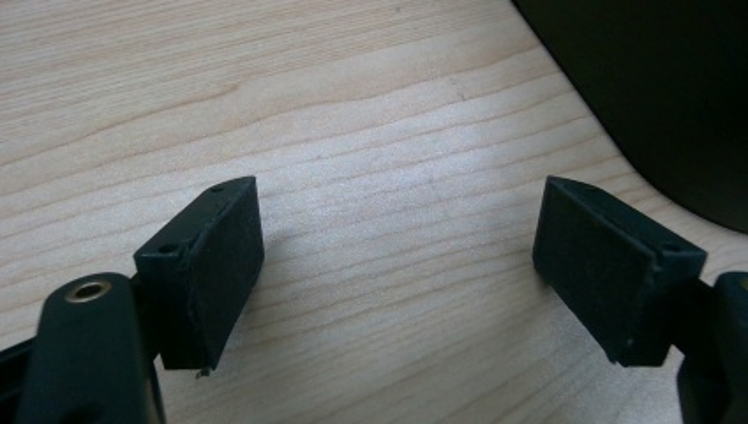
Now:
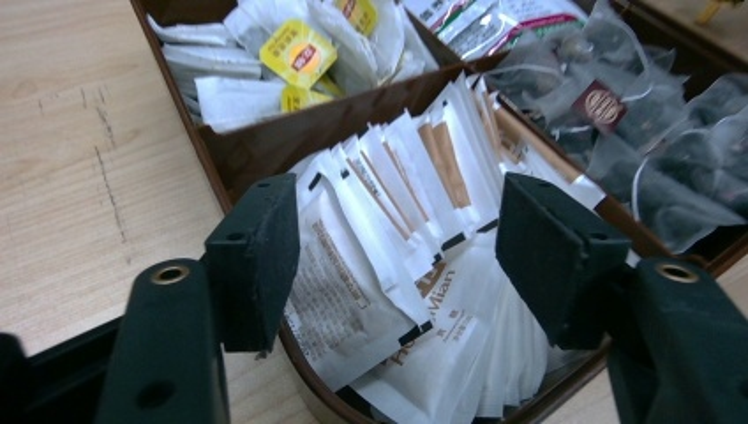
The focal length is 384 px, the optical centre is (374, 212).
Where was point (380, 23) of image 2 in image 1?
out of view
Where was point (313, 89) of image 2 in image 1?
out of view
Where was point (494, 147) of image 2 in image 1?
out of view
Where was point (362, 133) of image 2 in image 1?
out of view
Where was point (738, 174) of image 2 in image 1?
out of view
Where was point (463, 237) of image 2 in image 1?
out of view
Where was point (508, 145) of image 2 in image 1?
out of view
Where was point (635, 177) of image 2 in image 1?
out of view
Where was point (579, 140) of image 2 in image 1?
out of view
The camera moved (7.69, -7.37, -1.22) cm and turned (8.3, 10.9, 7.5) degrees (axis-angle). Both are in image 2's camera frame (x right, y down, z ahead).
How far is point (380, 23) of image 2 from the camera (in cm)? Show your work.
Same point in image 1: out of view, so can't triangulate
Depth ≈ 20.3 cm
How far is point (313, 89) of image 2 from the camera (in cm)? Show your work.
Same point in image 1: out of view, so can't triangulate
Depth ≈ 18.5 cm
